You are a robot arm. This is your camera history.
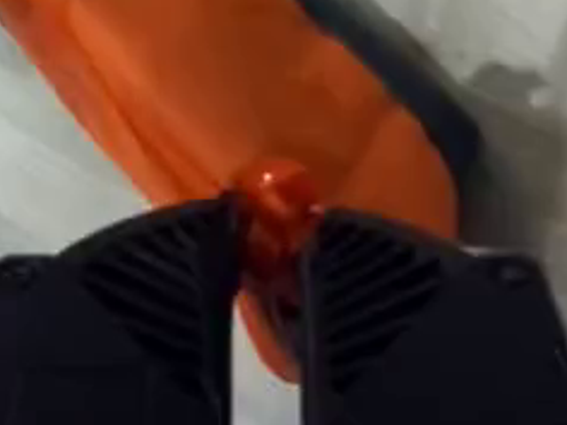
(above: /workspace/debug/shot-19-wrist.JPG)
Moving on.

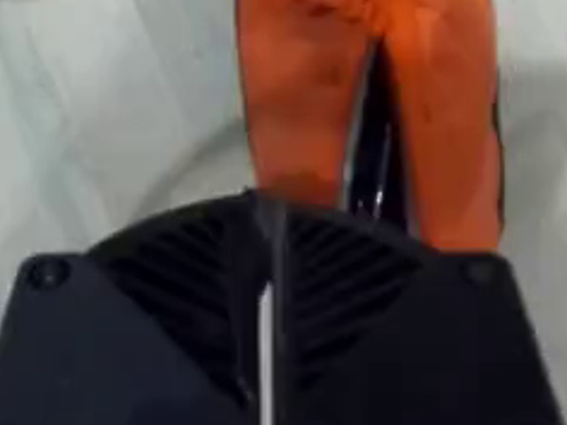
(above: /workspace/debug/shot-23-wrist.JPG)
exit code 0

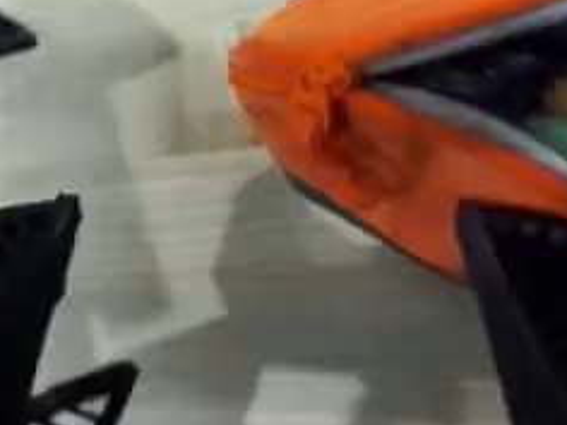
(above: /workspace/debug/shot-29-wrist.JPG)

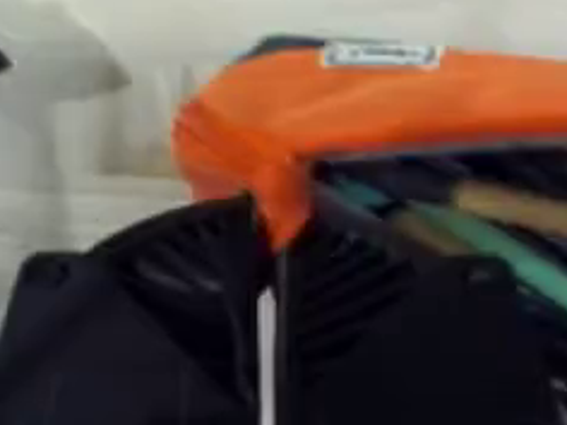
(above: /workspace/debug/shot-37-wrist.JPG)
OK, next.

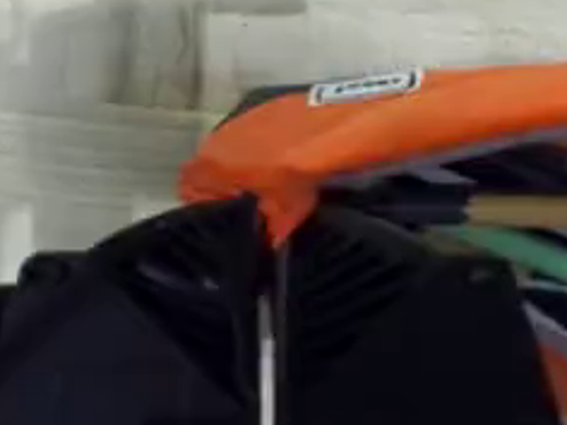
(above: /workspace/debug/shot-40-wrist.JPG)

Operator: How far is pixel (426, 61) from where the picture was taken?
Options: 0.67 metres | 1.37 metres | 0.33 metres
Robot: 0.33 metres
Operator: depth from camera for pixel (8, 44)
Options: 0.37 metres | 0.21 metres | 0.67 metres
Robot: 0.37 metres
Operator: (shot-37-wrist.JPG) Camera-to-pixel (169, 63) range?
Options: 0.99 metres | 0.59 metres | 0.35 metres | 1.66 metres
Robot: 0.35 metres
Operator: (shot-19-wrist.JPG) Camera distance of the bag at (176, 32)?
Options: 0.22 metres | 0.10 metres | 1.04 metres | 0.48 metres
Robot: 0.22 metres
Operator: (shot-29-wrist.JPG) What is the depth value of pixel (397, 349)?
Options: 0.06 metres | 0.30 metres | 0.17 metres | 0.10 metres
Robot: 0.30 metres
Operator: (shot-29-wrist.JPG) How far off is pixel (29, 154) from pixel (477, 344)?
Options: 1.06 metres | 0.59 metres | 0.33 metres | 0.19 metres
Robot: 0.19 metres
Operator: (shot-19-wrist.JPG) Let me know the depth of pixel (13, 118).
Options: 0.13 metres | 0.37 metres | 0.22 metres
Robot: 0.37 metres
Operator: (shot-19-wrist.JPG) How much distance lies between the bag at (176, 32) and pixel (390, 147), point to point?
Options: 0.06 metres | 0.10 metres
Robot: 0.06 metres
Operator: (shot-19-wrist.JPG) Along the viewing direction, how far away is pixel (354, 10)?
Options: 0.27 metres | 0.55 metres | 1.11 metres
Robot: 0.27 metres
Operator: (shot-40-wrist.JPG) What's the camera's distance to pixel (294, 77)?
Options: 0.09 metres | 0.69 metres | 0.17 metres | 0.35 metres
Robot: 0.35 metres
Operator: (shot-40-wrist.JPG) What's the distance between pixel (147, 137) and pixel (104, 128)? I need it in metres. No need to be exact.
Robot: 0.02 metres
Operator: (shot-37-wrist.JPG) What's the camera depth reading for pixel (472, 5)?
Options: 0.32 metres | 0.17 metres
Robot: 0.32 metres
